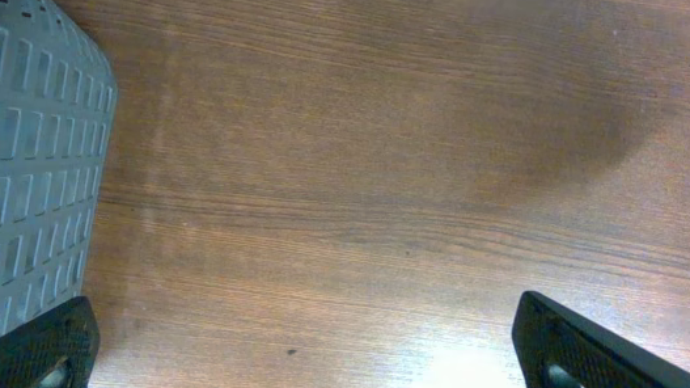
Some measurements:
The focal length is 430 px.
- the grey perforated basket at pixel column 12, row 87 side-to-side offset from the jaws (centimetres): left by 15.3
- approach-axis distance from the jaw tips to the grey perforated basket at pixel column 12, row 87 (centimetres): 14.2
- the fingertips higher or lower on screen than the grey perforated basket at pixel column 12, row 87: lower
